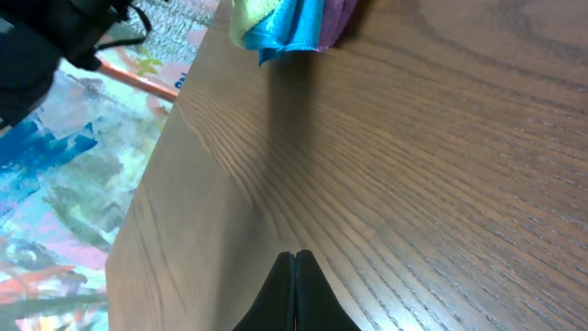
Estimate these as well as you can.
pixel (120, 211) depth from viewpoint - 39.7 inches.
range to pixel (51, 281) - 39.5 inches.
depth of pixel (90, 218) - 38.2 inches.
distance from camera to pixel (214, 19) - 25.4 inches.
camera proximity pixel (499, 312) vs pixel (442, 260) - Pixel (499, 312).
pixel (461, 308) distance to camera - 6.8 inches.
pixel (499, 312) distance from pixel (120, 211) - 43.3 inches.
